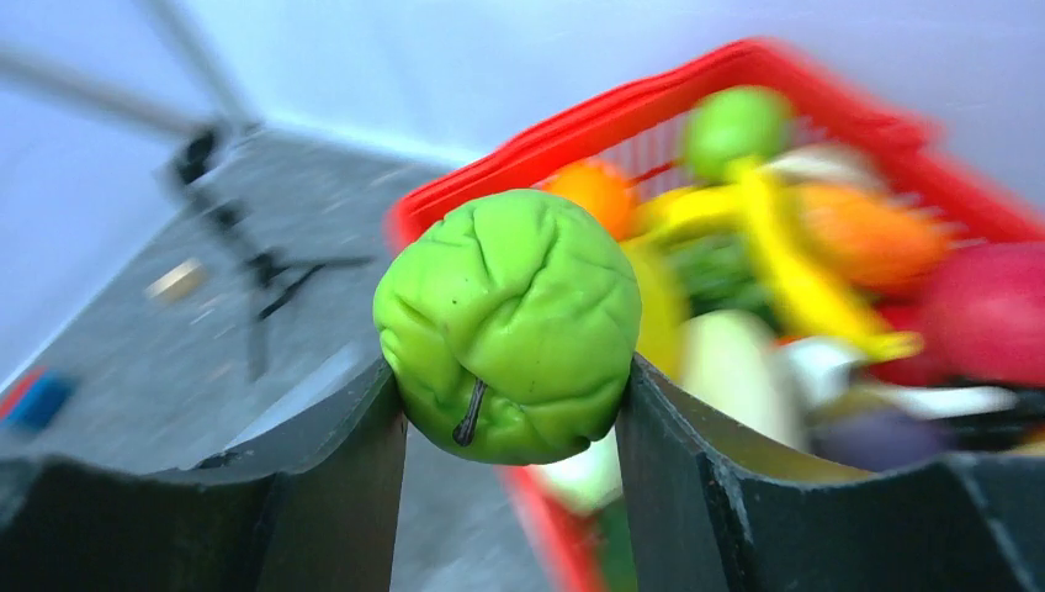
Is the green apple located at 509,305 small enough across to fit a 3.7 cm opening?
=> No.
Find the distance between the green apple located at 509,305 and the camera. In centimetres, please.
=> 11.1 cm.
